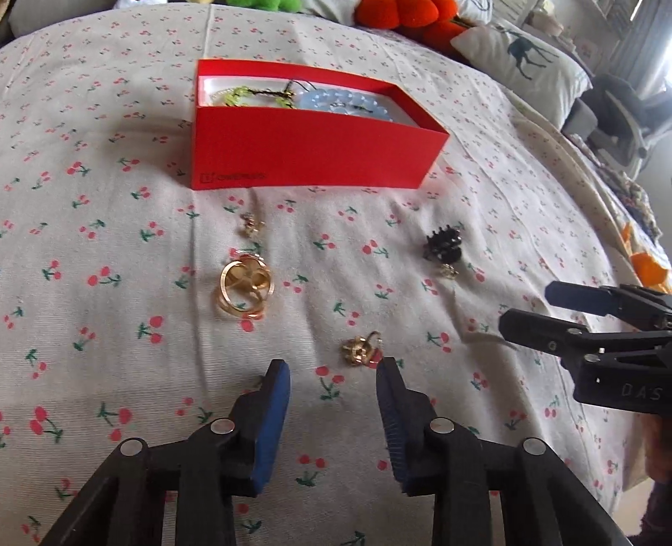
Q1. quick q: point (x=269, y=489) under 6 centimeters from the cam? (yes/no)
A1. no

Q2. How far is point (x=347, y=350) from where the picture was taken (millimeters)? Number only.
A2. 143

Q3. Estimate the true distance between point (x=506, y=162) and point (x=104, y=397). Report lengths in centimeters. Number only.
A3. 48.2

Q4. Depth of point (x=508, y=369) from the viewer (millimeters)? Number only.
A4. 151

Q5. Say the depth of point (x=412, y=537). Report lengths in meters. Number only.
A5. 0.093

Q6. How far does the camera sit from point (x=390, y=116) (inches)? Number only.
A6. 9.2

